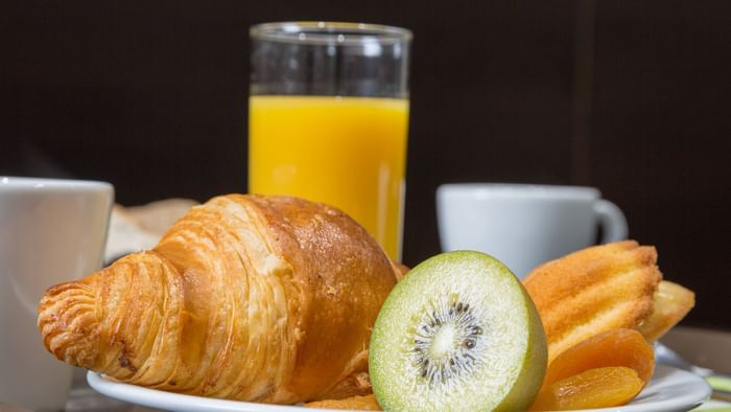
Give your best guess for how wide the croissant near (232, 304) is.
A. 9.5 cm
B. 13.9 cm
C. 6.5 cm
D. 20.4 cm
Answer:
C. 6.5 cm
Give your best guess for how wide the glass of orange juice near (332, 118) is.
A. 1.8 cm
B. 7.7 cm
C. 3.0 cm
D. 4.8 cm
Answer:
B. 7.7 cm
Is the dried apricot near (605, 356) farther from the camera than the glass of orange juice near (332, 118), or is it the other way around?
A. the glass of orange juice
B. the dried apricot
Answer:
A. the glass of orange juice
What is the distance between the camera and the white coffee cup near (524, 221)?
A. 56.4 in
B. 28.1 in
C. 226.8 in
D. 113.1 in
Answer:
B. 28.1 in
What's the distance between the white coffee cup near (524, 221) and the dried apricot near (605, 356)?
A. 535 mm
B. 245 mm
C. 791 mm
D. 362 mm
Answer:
B. 245 mm
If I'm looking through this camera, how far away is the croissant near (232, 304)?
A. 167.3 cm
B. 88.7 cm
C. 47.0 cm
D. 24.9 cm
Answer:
C. 47.0 cm
